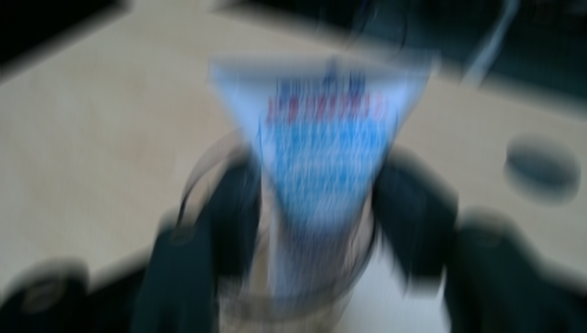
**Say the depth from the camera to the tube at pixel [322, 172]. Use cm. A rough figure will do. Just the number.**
9

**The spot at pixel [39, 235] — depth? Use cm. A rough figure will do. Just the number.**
23

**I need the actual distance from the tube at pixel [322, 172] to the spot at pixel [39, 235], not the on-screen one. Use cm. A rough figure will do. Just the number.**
26

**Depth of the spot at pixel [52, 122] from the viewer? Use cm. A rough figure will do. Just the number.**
31

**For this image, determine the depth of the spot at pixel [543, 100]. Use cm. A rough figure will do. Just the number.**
27

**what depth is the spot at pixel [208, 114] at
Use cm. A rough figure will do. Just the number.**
30

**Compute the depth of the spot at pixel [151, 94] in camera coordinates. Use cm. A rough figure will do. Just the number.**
32

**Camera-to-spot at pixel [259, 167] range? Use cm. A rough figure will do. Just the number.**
9

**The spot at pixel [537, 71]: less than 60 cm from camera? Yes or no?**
no

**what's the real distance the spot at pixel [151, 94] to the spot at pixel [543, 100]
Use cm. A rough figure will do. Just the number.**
38

